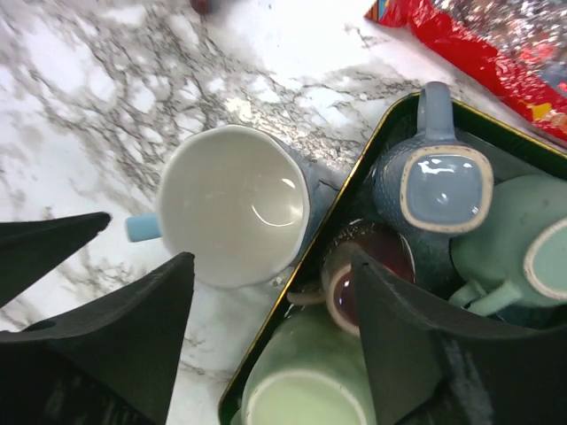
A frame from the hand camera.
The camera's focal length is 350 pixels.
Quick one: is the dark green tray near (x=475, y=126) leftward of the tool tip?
no
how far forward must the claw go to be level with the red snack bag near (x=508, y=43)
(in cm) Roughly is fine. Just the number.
13
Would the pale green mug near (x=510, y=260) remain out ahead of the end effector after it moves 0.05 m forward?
no
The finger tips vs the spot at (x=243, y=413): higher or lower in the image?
higher
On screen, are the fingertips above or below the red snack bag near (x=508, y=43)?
below
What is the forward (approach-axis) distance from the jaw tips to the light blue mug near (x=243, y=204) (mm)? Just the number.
56
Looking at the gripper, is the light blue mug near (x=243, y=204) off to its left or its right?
left
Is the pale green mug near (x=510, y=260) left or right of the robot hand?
right
